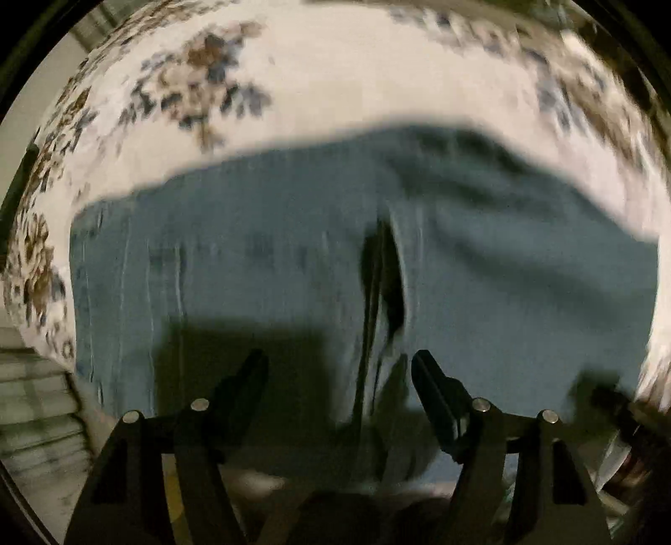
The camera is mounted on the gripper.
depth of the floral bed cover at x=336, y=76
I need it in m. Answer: 0.160 m
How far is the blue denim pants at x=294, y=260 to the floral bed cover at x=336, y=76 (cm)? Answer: 16.0 cm
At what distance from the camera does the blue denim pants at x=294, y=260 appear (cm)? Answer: 14.3 cm
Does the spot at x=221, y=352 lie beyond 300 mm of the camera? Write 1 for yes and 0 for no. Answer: 0
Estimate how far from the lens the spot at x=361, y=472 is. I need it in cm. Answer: 12.5 cm
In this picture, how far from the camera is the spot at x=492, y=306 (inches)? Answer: 5.2 in
